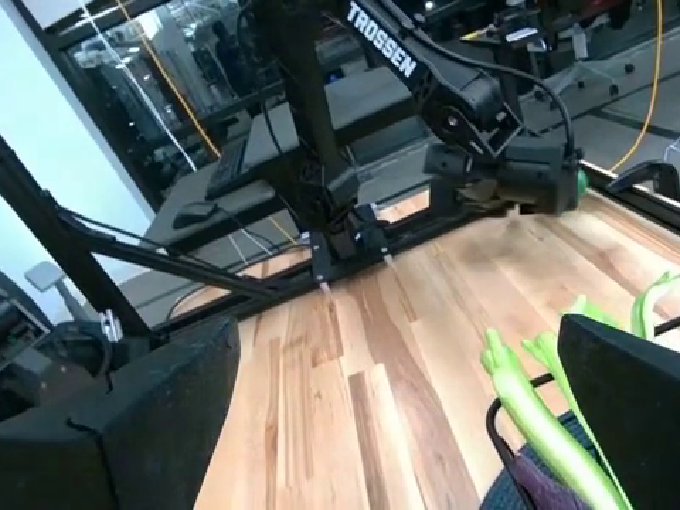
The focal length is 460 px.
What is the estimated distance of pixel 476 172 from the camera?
50.6 cm

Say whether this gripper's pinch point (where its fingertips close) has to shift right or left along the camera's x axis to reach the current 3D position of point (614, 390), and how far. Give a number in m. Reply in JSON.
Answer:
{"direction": "right", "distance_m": 0.036}

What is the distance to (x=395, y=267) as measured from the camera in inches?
26.58

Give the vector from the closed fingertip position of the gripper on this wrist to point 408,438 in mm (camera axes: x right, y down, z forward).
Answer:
(48, 150, 311)

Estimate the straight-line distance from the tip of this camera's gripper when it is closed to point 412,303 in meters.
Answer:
0.49

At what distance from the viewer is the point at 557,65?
10.733 ft

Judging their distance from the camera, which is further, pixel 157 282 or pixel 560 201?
pixel 157 282

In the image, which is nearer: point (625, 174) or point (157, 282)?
point (625, 174)

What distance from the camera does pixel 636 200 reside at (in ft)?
1.82

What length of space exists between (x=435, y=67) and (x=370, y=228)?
0.30 meters

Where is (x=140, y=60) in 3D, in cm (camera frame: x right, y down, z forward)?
(-139.7, -137.3, 328.9)

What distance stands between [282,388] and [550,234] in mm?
392

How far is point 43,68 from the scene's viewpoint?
302.9 cm

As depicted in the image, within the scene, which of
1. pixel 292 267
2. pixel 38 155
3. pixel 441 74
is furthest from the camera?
pixel 38 155

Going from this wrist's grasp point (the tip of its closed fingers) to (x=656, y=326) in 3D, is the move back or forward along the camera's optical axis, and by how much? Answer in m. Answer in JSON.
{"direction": "forward", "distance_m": 0.143}

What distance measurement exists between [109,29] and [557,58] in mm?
3153

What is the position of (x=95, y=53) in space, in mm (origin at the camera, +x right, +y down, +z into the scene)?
(-1681, -1393, 3231)

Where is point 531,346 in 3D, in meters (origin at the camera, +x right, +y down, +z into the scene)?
(0.115, 0.055, 0.268)

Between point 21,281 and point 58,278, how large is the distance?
1.440 ft

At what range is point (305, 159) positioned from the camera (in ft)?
2.12

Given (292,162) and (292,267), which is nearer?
(292,267)

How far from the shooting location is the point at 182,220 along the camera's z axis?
1058mm

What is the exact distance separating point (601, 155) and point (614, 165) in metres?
0.15

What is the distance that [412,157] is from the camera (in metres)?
3.47

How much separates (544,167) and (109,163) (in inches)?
135.81

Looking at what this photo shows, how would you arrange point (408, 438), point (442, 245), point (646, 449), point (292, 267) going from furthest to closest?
point (292, 267) > point (442, 245) > point (408, 438) > point (646, 449)

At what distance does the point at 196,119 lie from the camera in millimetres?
3470
